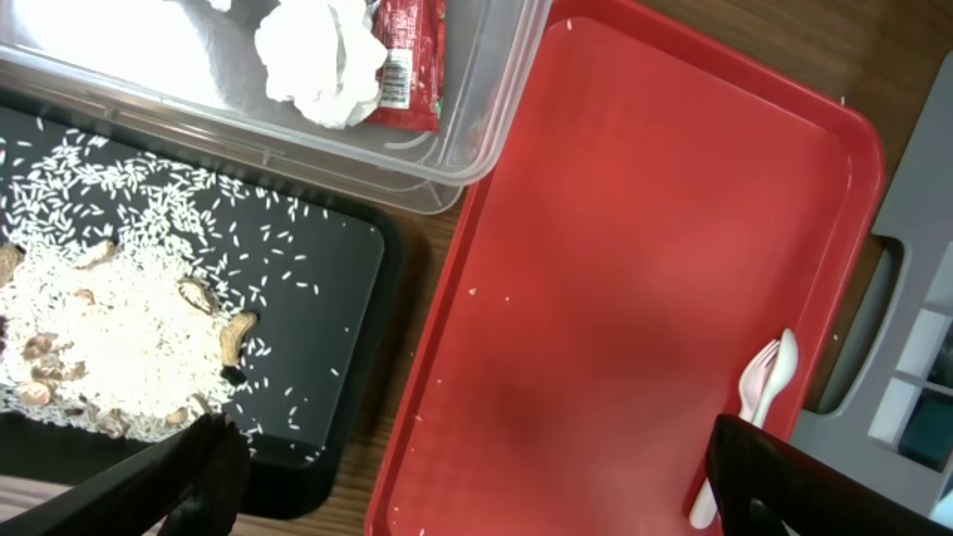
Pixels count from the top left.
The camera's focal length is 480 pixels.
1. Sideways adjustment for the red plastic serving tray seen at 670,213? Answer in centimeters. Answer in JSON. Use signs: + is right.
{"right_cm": 13.8}
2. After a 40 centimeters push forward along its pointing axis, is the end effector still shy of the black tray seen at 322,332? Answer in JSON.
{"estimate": false}
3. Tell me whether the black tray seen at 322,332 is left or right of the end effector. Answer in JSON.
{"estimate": "left"}
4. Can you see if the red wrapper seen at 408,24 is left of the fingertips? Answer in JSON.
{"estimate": true}
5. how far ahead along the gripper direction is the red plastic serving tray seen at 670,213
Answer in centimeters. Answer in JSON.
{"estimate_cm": 25.6}
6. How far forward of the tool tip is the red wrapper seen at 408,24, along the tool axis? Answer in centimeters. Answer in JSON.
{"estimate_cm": 23.8}
